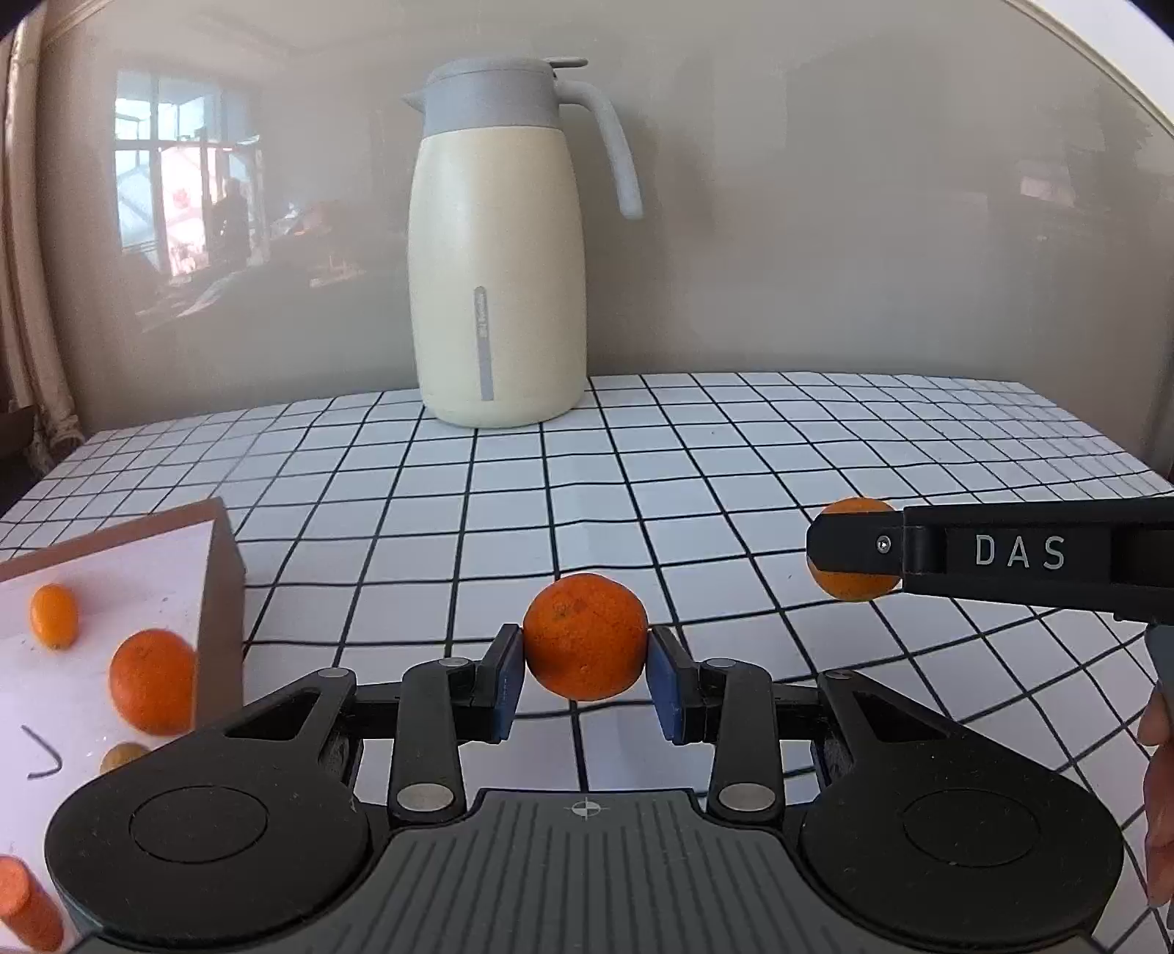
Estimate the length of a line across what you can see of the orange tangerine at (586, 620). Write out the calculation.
Actual span ≈ 3.5 cm
Edges: (586, 573), (586, 701)
Span in pixels = 701 − 573 = 128 px
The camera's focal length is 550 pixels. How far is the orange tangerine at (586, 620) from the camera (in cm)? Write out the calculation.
Depth = focal length × actual span ÷ span in pixels = 550 × 3.5 ÷ 128 = 15.0 cm
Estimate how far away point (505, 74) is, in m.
0.271
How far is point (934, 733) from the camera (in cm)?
6.9
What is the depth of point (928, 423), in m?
0.403
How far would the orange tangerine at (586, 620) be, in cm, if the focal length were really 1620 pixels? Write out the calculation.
Depth = focal length × actual span ÷ span in pixels = 1620 × 3.5 ÷ 128 = 44.3 cm
